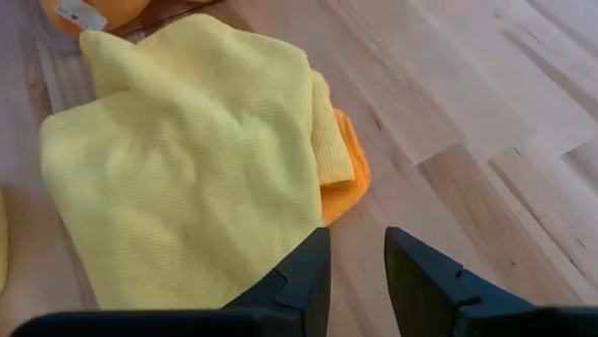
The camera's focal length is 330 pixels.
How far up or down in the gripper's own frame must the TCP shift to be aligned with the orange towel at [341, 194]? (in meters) down 0.021
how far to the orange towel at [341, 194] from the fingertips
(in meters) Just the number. 0.095
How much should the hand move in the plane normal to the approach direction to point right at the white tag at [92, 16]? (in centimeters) left 20.9 / up 9.0
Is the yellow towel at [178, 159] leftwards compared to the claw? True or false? True.
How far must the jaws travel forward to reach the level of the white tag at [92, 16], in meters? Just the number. 0.205
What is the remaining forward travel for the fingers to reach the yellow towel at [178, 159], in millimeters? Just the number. 72
